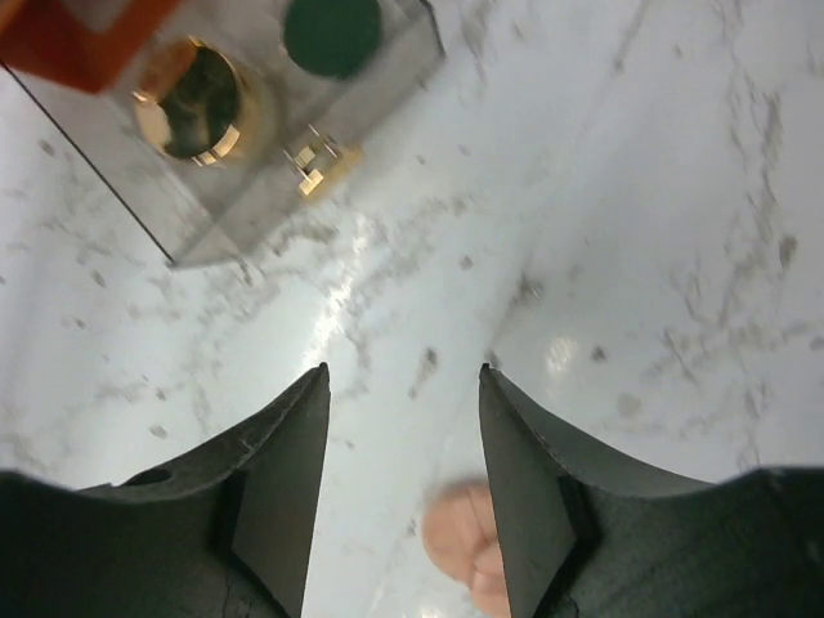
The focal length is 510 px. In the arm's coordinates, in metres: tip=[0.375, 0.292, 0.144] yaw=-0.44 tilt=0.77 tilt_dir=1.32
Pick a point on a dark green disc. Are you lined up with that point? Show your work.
Dark green disc: at (330, 35)
Where the gripper would land if lowered vertically: (448, 322)
Offset right in the picture ≈ -0.057 m
Offset up in the picture ≈ 0.148 m
Picture right, in the arm's axes = (cos(yaw), sin(yaw)) = (cos(-0.44), sin(-0.44)) = (0.905, -0.426)
Picture up, in the arm's axes = (-sin(yaw), cos(yaw)) = (0.426, 0.905)
Move = offset right × picture right + offset up × picture up = -0.057 × (0.905, -0.426) + 0.148 × (0.426, 0.905) = (0.011, 0.158) m
New position = tip + move = (0.375, 0.292) + (0.011, 0.158) = (0.386, 0.450) m
Distance to move = √(0.011² + 0.158²) = 0.158 m
Lined up (within 0.02 m)? 0.158 ≥ 0.02, so no
